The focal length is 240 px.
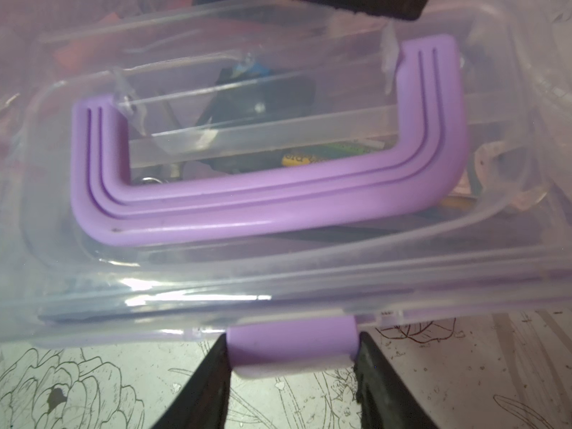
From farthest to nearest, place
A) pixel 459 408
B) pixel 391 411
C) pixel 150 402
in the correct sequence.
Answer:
pixel 150 402 > pixel 459 408 > pixel 391 411

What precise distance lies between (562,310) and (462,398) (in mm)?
85

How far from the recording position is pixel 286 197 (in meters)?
0.074

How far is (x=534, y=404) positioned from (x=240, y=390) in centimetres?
18.2

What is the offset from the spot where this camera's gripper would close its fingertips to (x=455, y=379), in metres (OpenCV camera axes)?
(0.104, 0.048, 0.054)

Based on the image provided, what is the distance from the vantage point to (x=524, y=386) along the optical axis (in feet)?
0.472

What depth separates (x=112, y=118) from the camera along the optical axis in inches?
3.21

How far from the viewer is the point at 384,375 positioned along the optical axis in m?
0.071

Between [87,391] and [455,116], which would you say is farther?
[87,391]

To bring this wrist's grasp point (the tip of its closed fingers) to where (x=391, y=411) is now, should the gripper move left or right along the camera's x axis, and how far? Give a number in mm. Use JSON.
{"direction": "right", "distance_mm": 24}

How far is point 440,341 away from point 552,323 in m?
0.071

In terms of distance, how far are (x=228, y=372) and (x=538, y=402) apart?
187 mm

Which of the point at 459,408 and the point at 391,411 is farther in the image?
the point at 459,408

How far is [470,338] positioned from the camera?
6.08 inches

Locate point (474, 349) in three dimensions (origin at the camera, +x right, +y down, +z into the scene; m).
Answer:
(0.122, 0.081, 0.153)

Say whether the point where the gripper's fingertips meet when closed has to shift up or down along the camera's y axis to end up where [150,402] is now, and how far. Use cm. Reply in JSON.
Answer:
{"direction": "down", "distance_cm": 7.5}

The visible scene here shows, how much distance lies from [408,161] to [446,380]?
6.08 inches

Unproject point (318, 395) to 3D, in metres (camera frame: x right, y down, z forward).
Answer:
(0.022, 0.111, 0.160)

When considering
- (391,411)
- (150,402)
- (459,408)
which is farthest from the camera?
(150,402)

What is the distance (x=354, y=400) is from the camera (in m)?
0.156

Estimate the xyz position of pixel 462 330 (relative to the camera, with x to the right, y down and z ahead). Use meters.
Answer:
(0.117, 0.072, 0.156)

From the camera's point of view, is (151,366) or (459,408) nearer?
(459,408)

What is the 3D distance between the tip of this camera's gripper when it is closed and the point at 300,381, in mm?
88

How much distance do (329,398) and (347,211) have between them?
144 millimetres

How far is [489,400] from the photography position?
0.145m

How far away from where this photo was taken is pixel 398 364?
157 mm

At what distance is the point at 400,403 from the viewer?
6.2cm
